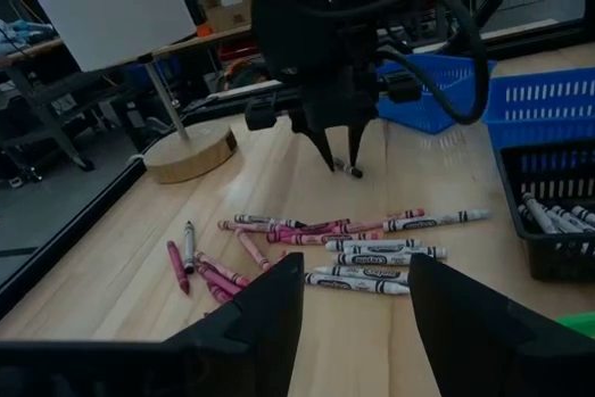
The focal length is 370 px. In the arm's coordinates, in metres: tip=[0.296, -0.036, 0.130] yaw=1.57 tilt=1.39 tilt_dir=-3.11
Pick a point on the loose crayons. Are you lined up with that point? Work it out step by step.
Loose crayons: at (347, 240)
Spot straight below the gripper: below the image
Offset right in the image ≈ -0.017 m
Offset up in the image ≈ 0.181 m
Image right, in the arm's axes = (cos(yaw), sin(yaw)) = (cos(1.57), sin(1.57)) = (0.001, 1.000)
Image up, in the arm's axes = (-sin(yaw), cos(yaw)) = (-1.000, 0.001)
Move = offset right · image right + offset up · image up = -0.017 · (0.001, 1.000) + 0.181 · (-1.000, 0.001) = (-0.181, -0.017) m
Target = tip + move = (0.296, -0.036) + (-0.181, -0.017) = (0.115, -0.053) m
Distance to move = √((-0.181)² + (-0.017)²) = 0.182 m
Lined up (within 0.02 m)? 0.182 ≥ 0.02, so no
